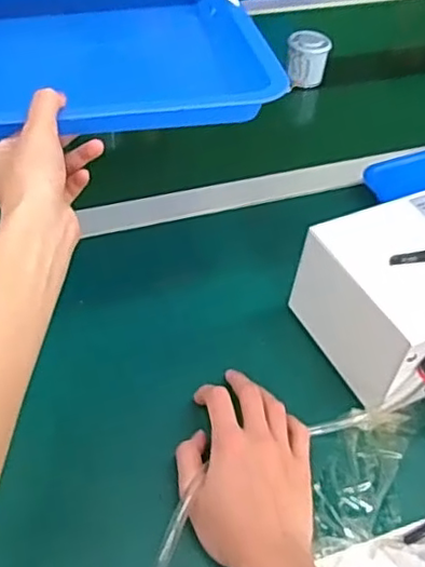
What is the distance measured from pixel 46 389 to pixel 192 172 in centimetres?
55.8

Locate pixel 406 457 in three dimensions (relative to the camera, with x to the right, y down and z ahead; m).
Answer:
(0.147, 0.131, 0.510)

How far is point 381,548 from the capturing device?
1.508 ft

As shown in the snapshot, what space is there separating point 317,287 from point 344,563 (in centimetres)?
20.5

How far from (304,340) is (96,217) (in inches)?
9.82

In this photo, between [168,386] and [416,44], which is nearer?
[168,386]

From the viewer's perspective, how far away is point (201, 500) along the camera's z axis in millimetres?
445

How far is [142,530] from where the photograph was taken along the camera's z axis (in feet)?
1.671

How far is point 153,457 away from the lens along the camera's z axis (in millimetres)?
535

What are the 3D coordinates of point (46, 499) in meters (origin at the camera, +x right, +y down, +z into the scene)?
(-0.124, 0.160, 0.492)

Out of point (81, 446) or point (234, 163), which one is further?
point (234, 163)

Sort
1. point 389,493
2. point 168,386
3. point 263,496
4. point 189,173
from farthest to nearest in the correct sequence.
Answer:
point 189,173
point 168,386
point 389,493
point 263,496

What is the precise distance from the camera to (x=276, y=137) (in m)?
1.035

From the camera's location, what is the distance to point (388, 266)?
0.495m

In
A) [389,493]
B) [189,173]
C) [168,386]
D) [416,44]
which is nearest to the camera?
[389,493]

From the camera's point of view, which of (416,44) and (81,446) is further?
(416,44)

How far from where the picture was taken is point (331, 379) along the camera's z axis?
553mm

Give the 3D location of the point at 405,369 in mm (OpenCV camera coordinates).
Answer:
(138, 61, 477)

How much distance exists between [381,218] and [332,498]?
0.219 metres

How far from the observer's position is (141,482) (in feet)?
1.724

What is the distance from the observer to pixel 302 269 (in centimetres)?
55.7

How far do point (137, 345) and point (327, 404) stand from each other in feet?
0.549

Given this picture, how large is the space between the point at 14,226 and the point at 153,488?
262 mm
